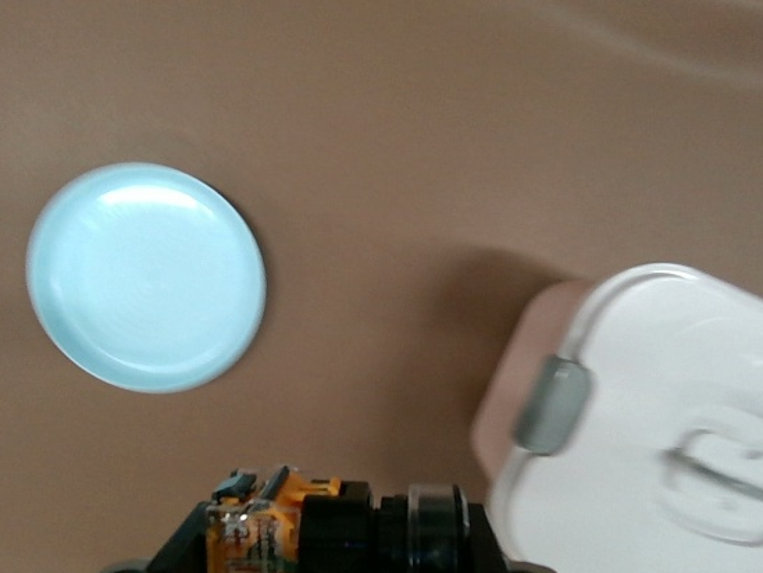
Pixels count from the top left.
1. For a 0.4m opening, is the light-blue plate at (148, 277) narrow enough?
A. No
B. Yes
B.
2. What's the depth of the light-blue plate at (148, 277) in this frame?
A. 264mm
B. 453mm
B.
